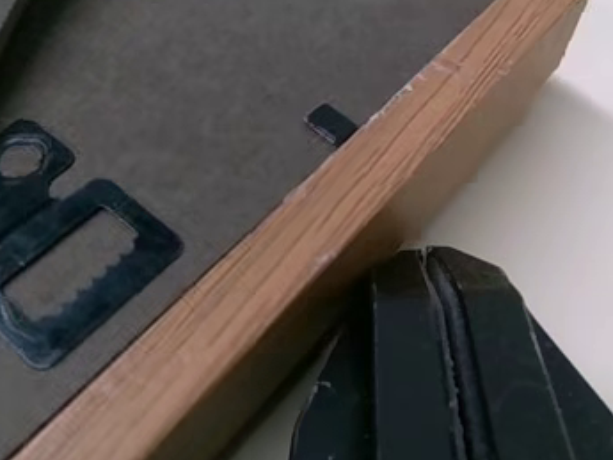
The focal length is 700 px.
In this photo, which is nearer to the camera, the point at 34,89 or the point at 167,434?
the point at 167,434

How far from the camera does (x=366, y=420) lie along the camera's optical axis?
0.210 ft

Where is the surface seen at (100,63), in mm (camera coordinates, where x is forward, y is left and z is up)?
(105, 31, 25)

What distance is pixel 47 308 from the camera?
8.4 centimetres

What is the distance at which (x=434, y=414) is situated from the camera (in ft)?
0.200

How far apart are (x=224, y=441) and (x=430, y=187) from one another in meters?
0.042

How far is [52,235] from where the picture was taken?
0.090 metres

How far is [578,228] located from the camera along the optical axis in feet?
0.357

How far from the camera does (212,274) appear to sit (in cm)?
8.0

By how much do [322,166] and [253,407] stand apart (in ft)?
0.100

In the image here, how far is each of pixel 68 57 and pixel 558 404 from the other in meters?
0.085

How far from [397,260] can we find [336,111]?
23 millimetres

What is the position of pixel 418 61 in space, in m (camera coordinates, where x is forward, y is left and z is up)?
(0.101, -0.017, 0.025)

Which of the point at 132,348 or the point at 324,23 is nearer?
the point at 132,348

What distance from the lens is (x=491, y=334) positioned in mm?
67

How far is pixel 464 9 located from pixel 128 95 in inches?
2.07

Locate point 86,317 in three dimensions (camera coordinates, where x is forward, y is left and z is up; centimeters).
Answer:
(8.3, 2.6, -1.0)

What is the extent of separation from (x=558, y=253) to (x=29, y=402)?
7.7cm

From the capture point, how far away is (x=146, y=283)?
8.6cm

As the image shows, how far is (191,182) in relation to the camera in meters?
0.093

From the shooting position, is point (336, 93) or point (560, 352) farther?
point (336, 93)
